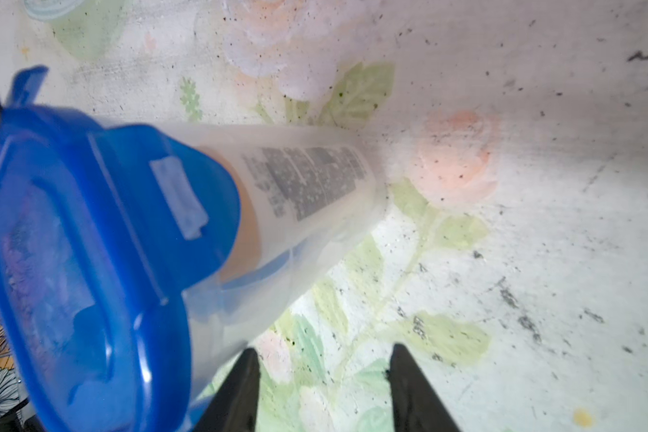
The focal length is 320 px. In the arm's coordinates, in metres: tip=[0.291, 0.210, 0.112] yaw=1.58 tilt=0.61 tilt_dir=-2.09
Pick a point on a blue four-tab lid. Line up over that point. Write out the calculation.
Blue four-tab lid: pixel (110, 210)
Where the gripper would land: (422, 239)
Error right in the image ≈ -0.027 m
Error up in the image ≈ 0.047 m
Image right, in the arm's axes = (cos(yaw), sin(yaw)) = (cos(1.58), sin(1.58)) = (-0.009, 1.000)
Image up, in the arm's axes = (-sin(yaw), cos(yaw)) = (-1.000, -0.009)
Move = error right · image right + error up · image up = -0.027 · (-0.009, 1.000) + 0.047 · (-1.000, -0.009) = (-0.047, -0.027) m
Target = tip + move = (0.291, 0.210) + (-0.047, -0.027) = (0.244, 0.183) m
Distance to move = √((-0.047)² + (-0.027)²) = 0.054 m
Already lined up (within 0.02 m)? 0.054 ≥ 0.02, so no
